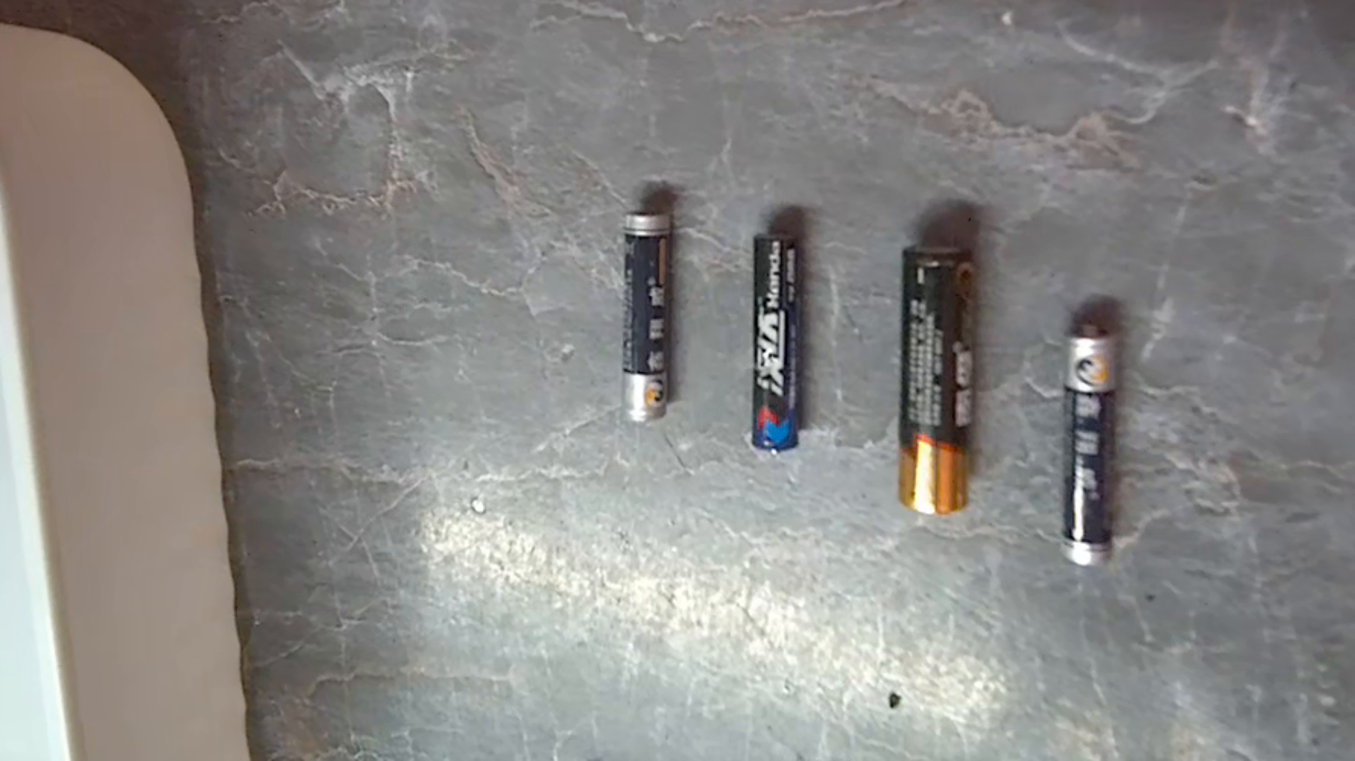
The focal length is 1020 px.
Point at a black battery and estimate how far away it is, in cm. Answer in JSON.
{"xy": [772, 262], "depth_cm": 21.1}
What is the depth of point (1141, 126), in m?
0.20
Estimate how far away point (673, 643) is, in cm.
23.8
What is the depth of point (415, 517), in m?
0.25
